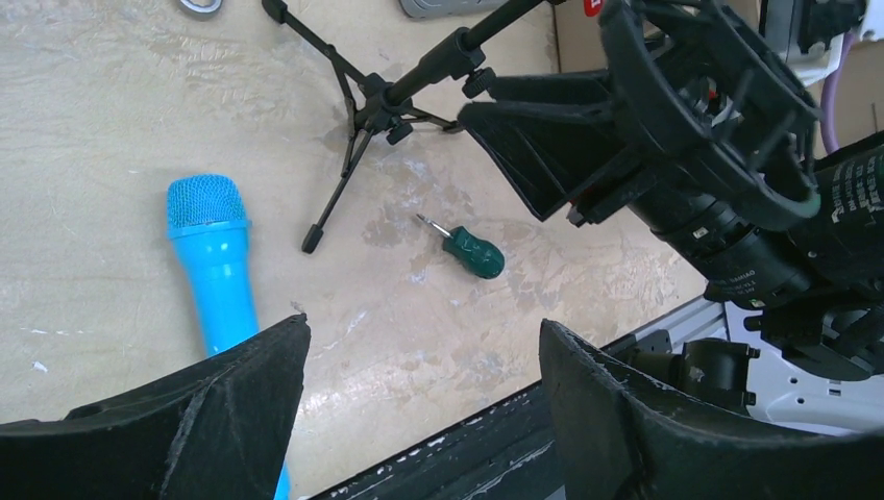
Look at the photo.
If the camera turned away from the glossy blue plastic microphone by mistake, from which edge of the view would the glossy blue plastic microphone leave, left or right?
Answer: Left.
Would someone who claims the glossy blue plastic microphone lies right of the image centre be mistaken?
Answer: Yes.
